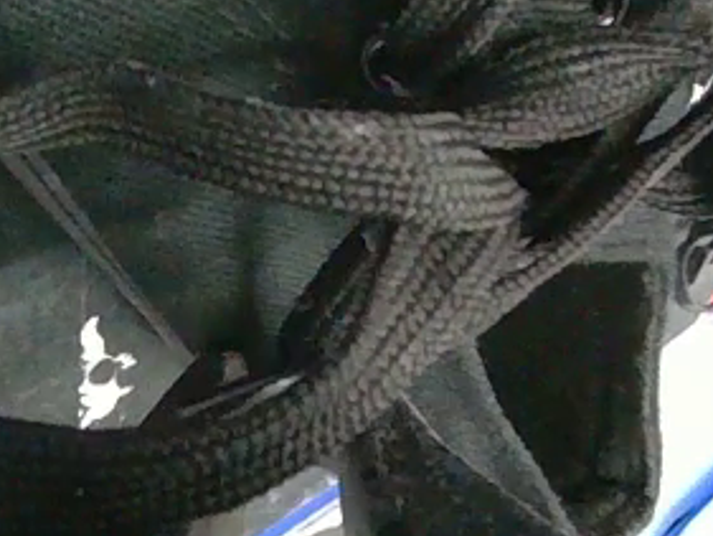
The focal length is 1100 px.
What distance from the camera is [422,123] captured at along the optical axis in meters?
0.086

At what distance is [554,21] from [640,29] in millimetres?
10

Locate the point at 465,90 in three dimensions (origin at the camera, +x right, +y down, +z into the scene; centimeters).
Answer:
(1.0, -1.7, 10.4)

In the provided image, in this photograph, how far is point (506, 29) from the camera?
4.04 inches

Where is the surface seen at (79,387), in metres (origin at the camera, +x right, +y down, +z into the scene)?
(-0.047, 0.020, 0.184)

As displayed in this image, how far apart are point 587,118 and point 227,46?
0.117 ft

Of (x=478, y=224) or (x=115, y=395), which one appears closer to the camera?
(x=478, y=224)

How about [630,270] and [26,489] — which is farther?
[630,270]

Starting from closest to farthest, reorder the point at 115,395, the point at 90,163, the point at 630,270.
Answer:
the point at 90,163, the point at 630,270, the point at 115,395

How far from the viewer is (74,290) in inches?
6.59

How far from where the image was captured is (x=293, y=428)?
88 mm

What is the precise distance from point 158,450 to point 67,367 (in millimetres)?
98

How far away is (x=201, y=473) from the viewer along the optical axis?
0.086 meters

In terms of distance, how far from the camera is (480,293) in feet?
0.316

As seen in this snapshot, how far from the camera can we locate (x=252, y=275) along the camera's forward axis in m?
0.137

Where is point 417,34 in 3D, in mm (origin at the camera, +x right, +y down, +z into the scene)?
(6, -22, 103)

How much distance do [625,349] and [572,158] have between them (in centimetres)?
7.3

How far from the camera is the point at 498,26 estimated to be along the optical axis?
101mm

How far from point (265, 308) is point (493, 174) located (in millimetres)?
58

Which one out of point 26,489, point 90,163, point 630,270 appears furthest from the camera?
point 630,270

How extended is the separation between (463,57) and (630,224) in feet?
0.133

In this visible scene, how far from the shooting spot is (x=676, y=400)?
1.768 ft
